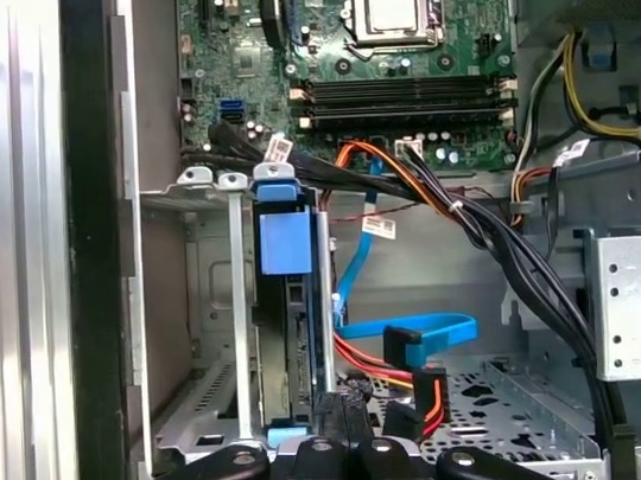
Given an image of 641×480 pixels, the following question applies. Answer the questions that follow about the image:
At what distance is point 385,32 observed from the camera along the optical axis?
13.24 inches

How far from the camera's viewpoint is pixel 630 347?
0.653 ft

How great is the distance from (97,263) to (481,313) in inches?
11.03

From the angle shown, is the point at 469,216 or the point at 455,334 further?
the point at 469,216

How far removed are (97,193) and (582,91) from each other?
1.133 feet

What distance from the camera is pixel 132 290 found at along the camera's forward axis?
191 millimetres

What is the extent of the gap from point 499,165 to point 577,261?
93mm

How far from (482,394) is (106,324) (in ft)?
0.768

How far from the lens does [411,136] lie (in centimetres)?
34.0

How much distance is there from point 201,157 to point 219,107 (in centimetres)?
6.0

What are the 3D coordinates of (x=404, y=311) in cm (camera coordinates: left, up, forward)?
(-6.4, -5.4, 36.1)

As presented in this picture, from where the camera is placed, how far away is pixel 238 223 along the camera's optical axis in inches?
8.02

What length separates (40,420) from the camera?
36.2cm

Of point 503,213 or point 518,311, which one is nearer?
point 518,311

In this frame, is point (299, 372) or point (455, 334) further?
point (299, 372)

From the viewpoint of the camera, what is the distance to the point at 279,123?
1.115ft

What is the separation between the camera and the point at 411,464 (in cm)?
10.7

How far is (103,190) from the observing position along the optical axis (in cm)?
18.3

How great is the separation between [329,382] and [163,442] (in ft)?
0.255

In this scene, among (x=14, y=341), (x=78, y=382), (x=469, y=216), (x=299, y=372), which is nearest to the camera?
(x=78, y=382)

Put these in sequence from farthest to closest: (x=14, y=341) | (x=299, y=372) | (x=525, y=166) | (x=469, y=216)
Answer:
1. (x=14, y=341)
2. (x=525, y=166)
3. (x=469, y=216)
4. (x=299, y=372)

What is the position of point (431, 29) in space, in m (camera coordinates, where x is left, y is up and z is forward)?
(-0.081, 0.154, 0.340)

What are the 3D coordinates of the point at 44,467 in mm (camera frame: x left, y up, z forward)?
(215, -178, 363)
